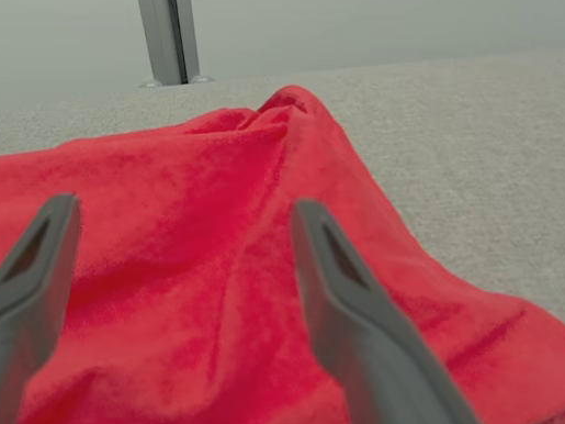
[request] Could you figure out which of the spot at column 313, row 167 and the spot at column 35, row 45 is farther away?
[reply] The farther one is the spot at column 35, row 45.
[request] what depth is the spot at column 85, row 58 at
[reply] Roughly 0.666m from the viewpoint.
[request] I'd like to know which is nearer the camera: the spot at column 458, row 235 or the spot at column 517, row 135.
[reply] The spot at column 458, row 235 is closer.
[request] Please report the distance between the lens and the spot at column 557, row 335.
[reply] The camera is 0.186m from the spot at column 557, row 335.
[request] Does the gap between the lens and the spot at column 204, row 216 exceed 0.51m? Write 1 for yes and 0 for no.
[reply] 0
